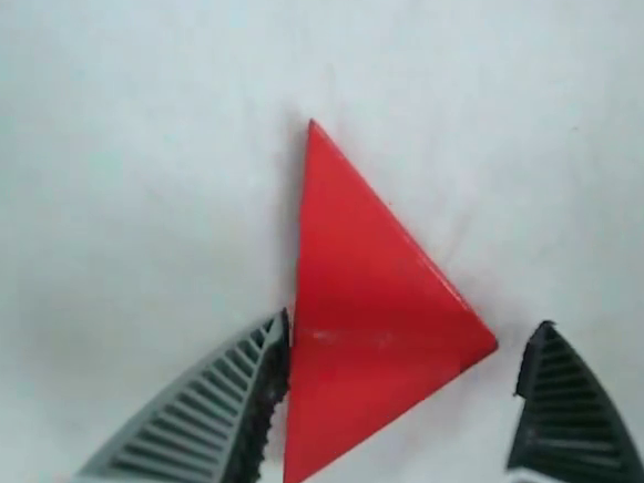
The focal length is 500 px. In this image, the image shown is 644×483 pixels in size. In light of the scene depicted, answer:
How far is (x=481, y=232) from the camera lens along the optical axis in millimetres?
114

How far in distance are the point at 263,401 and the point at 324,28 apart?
7.6cm

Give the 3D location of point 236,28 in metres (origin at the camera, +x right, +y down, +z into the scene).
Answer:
(-0.016, -0.041, 0.096)

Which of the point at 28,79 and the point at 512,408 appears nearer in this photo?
the point at 28,79

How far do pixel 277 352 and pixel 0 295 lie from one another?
0.068 metres

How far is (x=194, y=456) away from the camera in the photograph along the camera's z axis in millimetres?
87

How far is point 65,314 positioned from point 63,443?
1.59 inches

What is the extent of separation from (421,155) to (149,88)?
5.8 centimetres

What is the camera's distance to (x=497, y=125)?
104 mm

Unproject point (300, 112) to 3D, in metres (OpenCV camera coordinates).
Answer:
(-0.004, -0.026, 0.103)

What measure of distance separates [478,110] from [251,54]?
4.7 centimetres

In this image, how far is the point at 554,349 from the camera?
0.354 ft

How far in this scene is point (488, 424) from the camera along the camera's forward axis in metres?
0.135

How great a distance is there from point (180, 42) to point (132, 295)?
0.059 meters

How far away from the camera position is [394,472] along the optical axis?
0.465 feet

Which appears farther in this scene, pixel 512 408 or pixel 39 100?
pixel 512 408

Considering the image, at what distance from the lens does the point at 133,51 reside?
0.320 feet

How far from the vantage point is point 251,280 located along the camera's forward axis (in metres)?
0.118

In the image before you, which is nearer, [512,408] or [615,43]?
[615,43]

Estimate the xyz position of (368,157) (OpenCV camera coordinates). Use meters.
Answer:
(0.010, -0.018, 0.107)

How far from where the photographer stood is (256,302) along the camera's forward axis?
12.0cm
